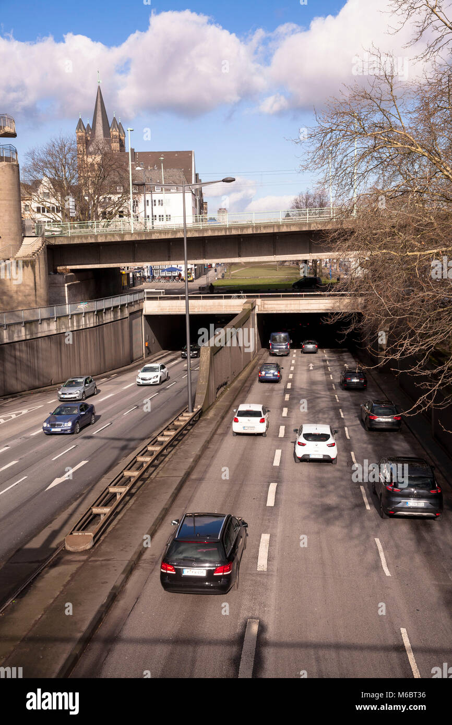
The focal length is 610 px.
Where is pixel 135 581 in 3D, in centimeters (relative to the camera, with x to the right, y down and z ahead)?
(-199, 481, 1339)

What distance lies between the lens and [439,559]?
587 inches

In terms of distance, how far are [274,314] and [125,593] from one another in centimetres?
5211

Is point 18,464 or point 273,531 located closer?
point 273,531

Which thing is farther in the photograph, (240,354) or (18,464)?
(240,354)

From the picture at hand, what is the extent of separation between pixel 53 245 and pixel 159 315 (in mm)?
12694

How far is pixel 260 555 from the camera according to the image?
49.0ft

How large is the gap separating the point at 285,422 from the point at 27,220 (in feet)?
108

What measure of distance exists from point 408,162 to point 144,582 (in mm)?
14936

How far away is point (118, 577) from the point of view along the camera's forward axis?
13.1 m

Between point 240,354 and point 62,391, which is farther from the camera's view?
point 240,354

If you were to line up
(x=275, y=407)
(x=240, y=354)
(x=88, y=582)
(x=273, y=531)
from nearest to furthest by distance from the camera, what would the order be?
(x=88, y=582)
(x=273, y=531)
(x=275, y=407)
(x=240, y=354)

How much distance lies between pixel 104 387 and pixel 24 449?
16407mm

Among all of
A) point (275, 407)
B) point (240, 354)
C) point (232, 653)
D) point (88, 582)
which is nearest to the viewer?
point (232, 653)

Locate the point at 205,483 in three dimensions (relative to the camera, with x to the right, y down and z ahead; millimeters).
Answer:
(-695, 4094, 20578)

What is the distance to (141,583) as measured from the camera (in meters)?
13.2

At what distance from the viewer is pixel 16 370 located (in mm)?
37969

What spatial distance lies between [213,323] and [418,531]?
57308 mm

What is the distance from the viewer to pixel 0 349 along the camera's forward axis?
118 feet

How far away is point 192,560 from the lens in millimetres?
12172

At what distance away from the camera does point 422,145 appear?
1853 centimetres

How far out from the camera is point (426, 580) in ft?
45.1

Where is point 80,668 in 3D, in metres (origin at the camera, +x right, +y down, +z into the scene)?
(-2.38, 5.00, 9.97)
